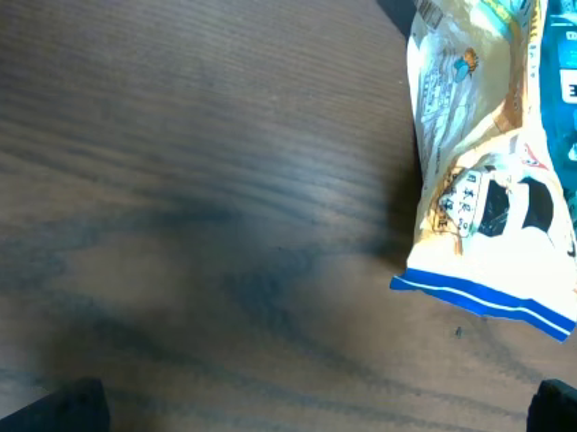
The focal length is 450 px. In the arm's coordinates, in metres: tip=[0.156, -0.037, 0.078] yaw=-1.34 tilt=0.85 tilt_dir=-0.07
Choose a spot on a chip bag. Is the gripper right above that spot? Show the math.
Chip bag: at (492, 261)
Spot straight below the gripper: (237, 404)
Error right in the image ≈ 0.089 m
Error up in the image ≈ 0.055 m
Image right, in the arm's axes = (cos(yaw), sin(yaw)) = (cos(-1.34), sin(-1.34)) = (0.229, -0.973)
Image up, in the arm's axes = (-sin(yaw), cos(yaw)) = (0.973, 0.229)
Move = error right × image right + error up × image up = 0.089 × (0.229, -0.973) + 0.055 × (0.973, 0.229) = (0.074, -0.074) m
New position = tip + move = (0.156, -0.037) + (0.074, -0.074) = (0.230, -0.111) m
Distance to move = √(0.074² + (-0.074)²) = 0.105 m
Lined up (within 0.02 m)? 0.105 ≥ 0.02, so no
